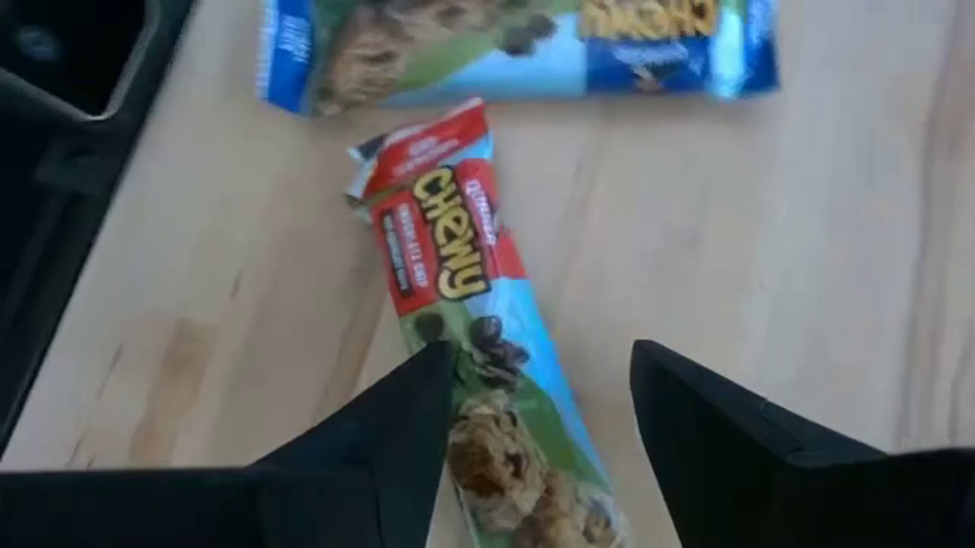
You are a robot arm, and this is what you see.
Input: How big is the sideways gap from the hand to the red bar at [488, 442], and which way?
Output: Left: 1.2 cm.
